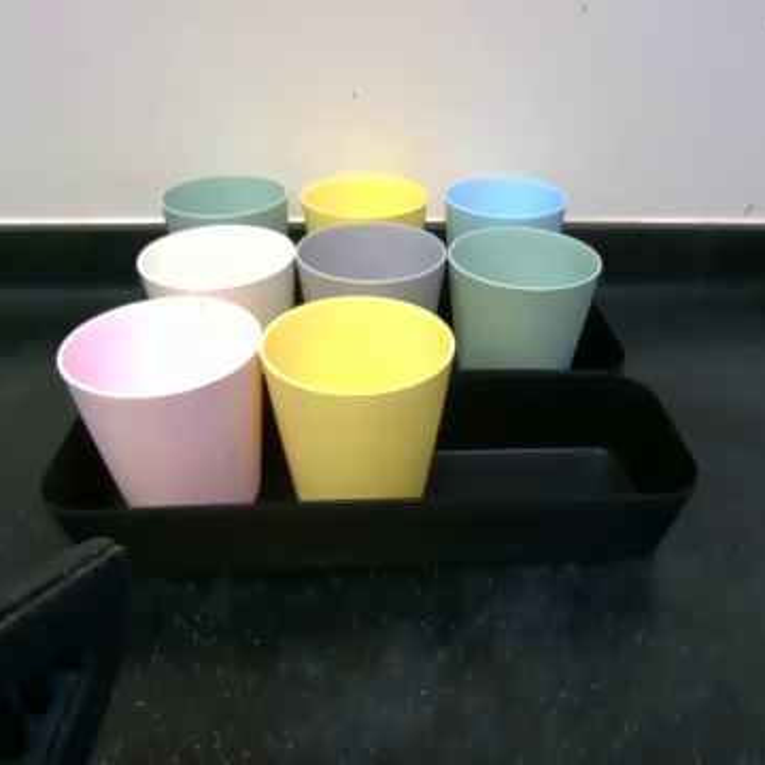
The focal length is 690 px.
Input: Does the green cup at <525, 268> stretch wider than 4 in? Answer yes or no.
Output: No
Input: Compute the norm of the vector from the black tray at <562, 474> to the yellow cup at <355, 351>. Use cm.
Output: roughly 11.8 cm
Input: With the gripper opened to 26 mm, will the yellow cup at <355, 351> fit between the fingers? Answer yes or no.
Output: No
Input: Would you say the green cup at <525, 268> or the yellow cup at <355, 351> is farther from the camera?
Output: The farther one is the green cup.
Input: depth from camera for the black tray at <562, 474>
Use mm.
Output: 335 mm.
